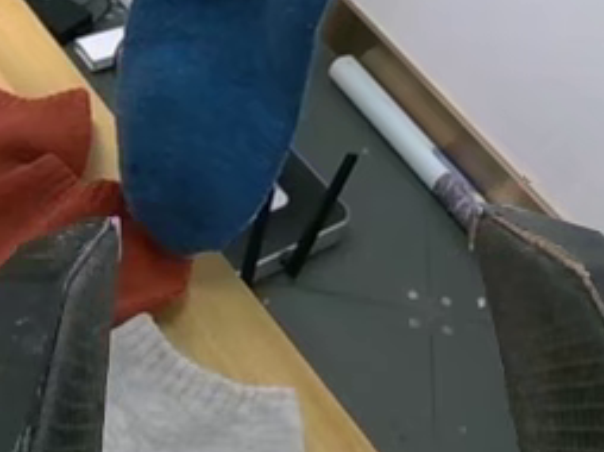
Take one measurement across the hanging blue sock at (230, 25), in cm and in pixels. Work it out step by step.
Real span ~ 6.8 cm
Opposite edges: (133, 0), (315, 47)
Span in pixels = sqrt((315 - 133)**2 + (47 - 0)**2) = 188 px
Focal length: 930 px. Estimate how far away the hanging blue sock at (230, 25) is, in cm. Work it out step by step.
Depth = focal length * real span / span in pixels = 930 * 6.8 / 188 = 33.6 cm
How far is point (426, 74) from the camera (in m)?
1.266
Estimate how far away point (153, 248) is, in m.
0.375
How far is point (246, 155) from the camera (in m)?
0.345
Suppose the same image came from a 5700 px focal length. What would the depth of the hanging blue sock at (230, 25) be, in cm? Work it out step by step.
Depth = focal length * real span / span in pixels = 5700 * 6.8 / 188 = 206.2 cm
